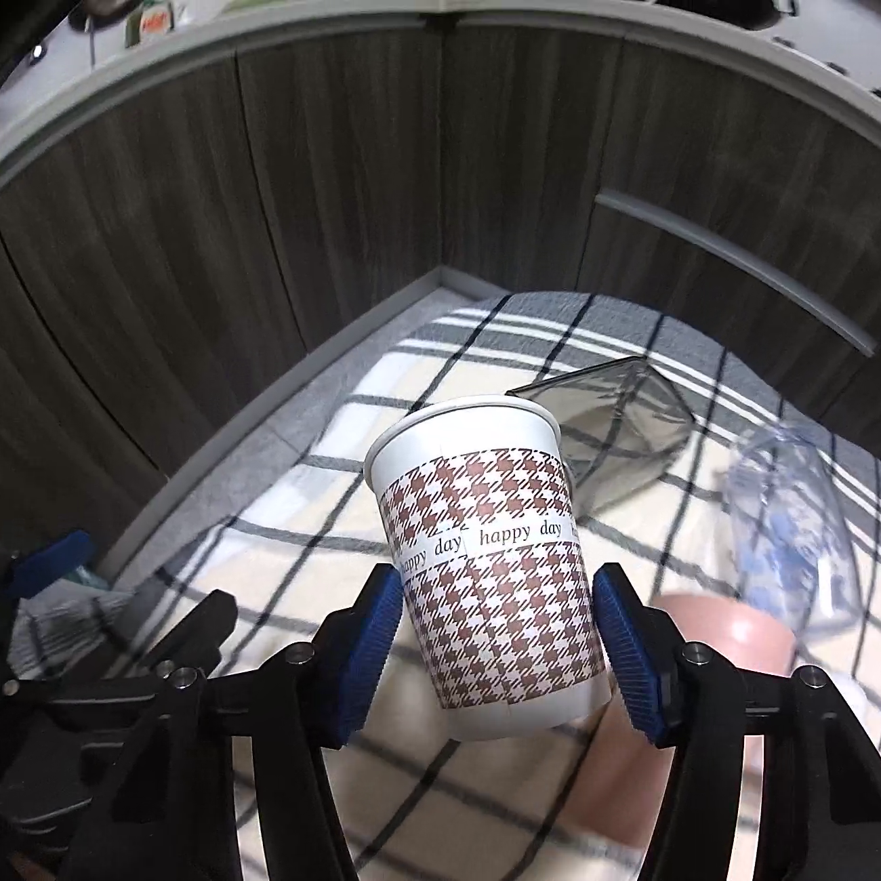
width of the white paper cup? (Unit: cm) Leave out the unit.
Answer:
4.8
